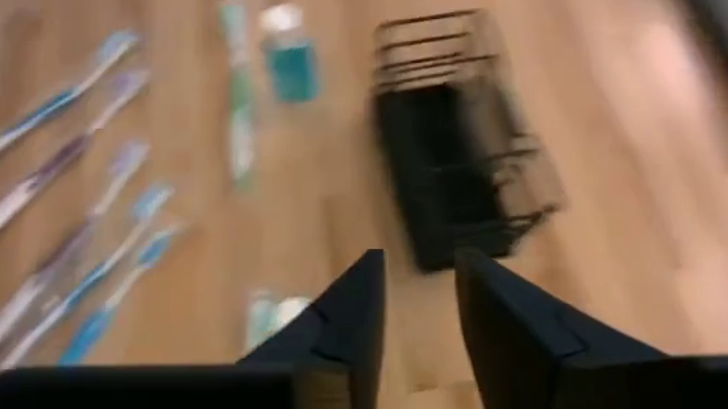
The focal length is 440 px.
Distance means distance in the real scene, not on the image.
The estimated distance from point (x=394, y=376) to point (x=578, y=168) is 22.8 centimetres.
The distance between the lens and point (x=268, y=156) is 36.8 centimetres.
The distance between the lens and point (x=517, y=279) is 8.6 centimetres.
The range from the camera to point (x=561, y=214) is 35.7 centimetres.
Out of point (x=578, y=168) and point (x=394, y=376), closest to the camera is point (x=394, y=376).
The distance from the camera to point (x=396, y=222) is 35.0 centimetres.
